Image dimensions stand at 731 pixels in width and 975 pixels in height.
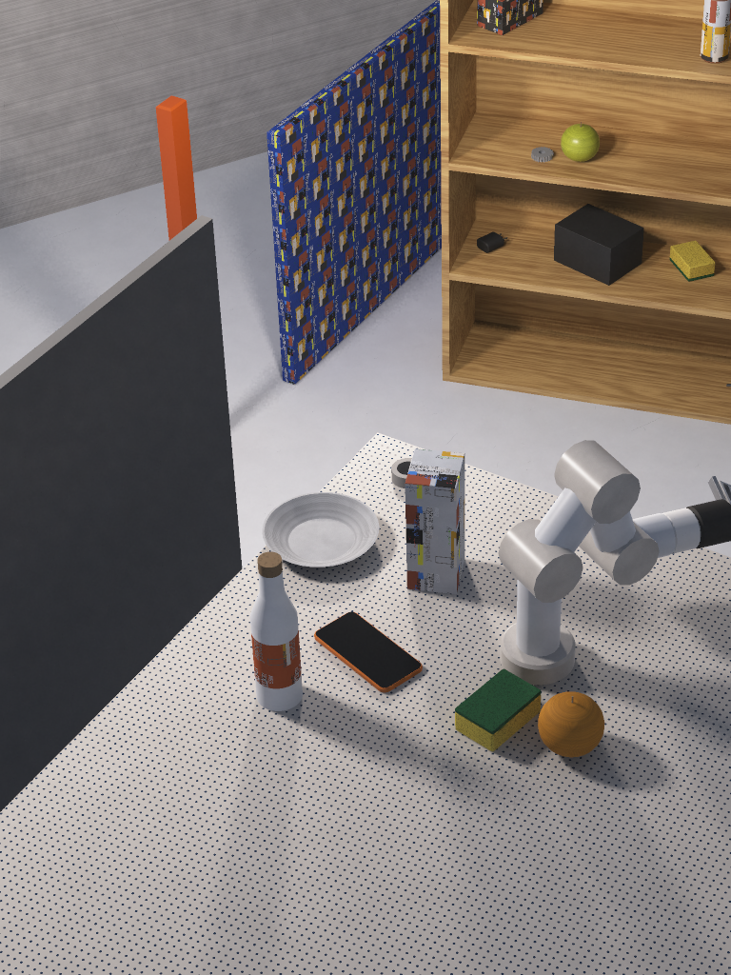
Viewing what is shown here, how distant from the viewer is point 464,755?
266.8cm

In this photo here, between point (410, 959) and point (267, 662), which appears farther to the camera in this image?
point (267, 662)

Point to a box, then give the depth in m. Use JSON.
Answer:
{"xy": [435, 521], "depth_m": 2.830}

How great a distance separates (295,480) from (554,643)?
167.9 cm

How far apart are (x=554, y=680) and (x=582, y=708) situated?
13.9 centimetres

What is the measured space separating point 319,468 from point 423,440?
0.234m

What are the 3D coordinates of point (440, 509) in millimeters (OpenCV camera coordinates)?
(99, 30, 2816)

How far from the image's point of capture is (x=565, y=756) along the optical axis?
2641mm

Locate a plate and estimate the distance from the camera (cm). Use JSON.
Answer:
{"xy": [321, 529], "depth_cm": 301.4}

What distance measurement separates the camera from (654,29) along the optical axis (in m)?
4.143

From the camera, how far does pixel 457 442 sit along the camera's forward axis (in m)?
4.453

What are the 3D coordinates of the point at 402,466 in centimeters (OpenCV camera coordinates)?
(5.3, -3.1, 310.9)

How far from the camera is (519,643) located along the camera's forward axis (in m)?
2.760

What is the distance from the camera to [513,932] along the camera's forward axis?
2.447m

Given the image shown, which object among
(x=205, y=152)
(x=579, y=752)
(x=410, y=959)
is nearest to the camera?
(x=410, y=959)

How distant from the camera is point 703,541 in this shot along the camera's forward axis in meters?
2.820

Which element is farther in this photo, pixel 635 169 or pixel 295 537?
pixel 635 169

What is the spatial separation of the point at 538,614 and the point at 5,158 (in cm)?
275.7

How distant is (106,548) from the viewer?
125.30 inches
